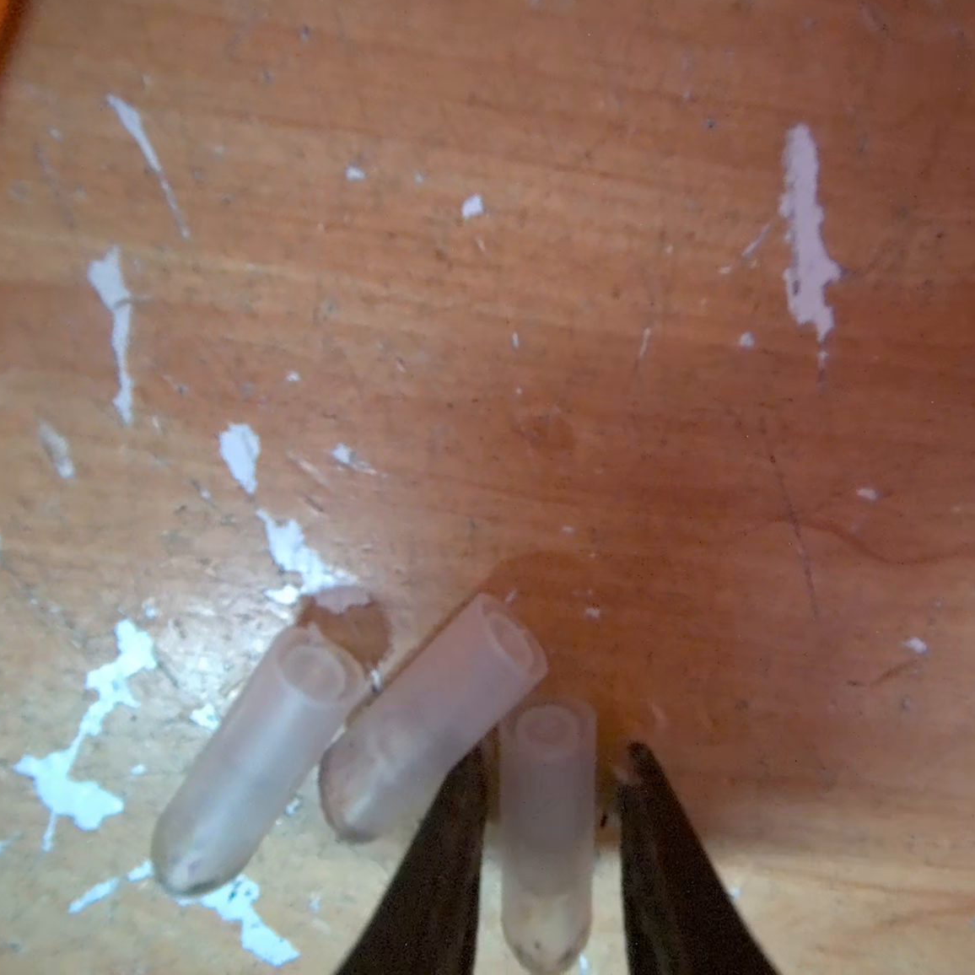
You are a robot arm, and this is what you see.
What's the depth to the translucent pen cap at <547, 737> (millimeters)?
89 millimetres

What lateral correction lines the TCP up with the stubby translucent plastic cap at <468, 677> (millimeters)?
Left by 12 millimetres

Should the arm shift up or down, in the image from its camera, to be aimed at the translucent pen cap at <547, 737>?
Up

